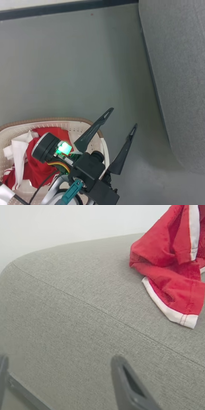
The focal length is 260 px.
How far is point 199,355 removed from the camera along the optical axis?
0.342 m

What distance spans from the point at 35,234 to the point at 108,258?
21.2cm

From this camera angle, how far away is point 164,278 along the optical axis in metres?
0.412

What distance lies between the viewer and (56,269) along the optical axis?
469 mm

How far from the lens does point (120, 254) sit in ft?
1.805

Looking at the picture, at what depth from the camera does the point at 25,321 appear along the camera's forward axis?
0.453 meters

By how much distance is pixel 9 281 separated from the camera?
1.570ft

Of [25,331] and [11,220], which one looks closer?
[25,331]

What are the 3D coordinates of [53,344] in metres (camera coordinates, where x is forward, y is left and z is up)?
(0.421, 0.080, -0.060)

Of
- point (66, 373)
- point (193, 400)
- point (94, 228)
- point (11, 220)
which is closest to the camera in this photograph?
point (193, 400)

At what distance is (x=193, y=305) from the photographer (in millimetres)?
375

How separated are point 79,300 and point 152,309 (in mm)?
110

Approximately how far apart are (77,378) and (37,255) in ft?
0.847

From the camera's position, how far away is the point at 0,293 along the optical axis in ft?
1.595

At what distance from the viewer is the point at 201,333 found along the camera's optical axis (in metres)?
0.366

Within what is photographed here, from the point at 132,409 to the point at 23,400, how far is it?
0.577 metres

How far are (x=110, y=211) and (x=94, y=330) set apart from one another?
55.2cm

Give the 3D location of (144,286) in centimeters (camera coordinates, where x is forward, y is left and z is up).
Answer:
(43.9, -6.4, 3.1)

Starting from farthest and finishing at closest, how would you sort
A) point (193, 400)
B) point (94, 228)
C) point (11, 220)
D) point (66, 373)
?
point (94, 228) > point (11, 220) > point (66, 373) > point (193, 400)

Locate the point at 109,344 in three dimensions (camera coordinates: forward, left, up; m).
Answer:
(0.374, -0.011, -0.054)

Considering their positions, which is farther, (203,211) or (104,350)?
(203,211)

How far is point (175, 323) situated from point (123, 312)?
0.229 ft

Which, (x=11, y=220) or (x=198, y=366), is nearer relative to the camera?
(x=198, y=366)
